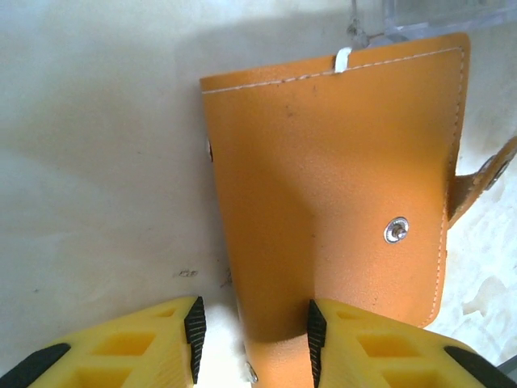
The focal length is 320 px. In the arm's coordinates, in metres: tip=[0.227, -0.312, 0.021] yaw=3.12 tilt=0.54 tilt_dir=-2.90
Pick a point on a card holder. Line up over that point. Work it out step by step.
Card holder: at (339, 186)
Spot straight below the gripper: (255, 312)
Error right in the picture ≈ 0.019 m
Error up in the picture ≈ 0.038 m
Picture right, in the arm's axes = (cos(yaw), sin(yaw)) = (cos(3.12), sin(3.12)) = (-1.000, 0.022)
Picture up, in the arm's axes = (-sin(yaw), cos(yaw)) = (-0.022, -1.000)
Move = error right × picture right + error up × picture up = 0.019 × (-1.000, 0.022) + 0.038 × (-0.022, -1.000) = (-0.020, -0.038) m
Target = tip + move = (0.227, -0.312) + (-0.020, -0.038) = (0.207, -0.350) m
Length of the move = √((-0.020)² + (-0.038)²) = 0.043 m
Lined up before moving (within 0.02 m)? 0.043 ≥ 0.02, so no
